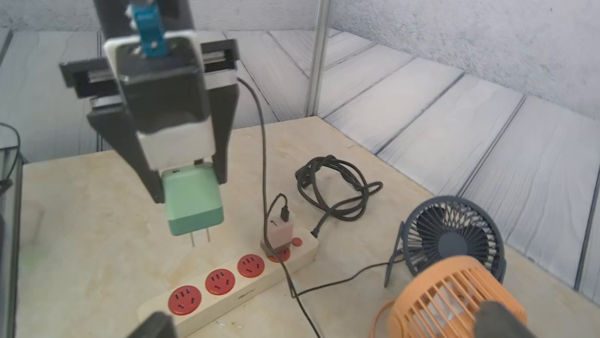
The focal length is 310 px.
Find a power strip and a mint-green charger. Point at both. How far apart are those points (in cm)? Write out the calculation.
Power strip: at (235, 294), depth: about 37.2 cm
Mint-green charger: at (192, 202), depth: about 22.6 cm
Offset across the image: about 13.0 cm
Depth offset = 37.2 - 22.6 = 14.6 cm
Total distance = sqrt(offset across the image^2 + depth offset^2) = sqrt(13.0^2 + 14.6^2) = 19.5 cm
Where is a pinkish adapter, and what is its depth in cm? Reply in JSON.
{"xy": [280, 232], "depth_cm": 41.6}
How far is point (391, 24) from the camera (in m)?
0.76
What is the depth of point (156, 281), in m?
0.40
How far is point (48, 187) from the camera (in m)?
0.50
